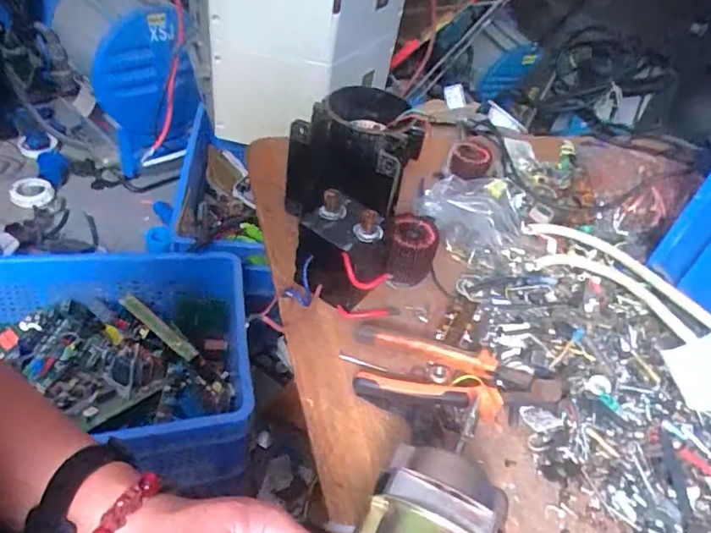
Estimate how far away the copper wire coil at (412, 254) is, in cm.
58.1
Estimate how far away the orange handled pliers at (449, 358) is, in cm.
49.0
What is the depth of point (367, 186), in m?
0.510
